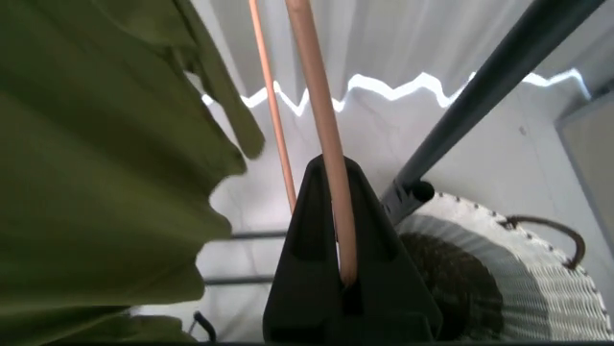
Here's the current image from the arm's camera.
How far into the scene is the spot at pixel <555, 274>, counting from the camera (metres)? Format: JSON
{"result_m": 0.640}
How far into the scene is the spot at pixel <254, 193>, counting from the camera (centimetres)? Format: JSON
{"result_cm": 110.4}
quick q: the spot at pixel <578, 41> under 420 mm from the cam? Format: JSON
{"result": false}
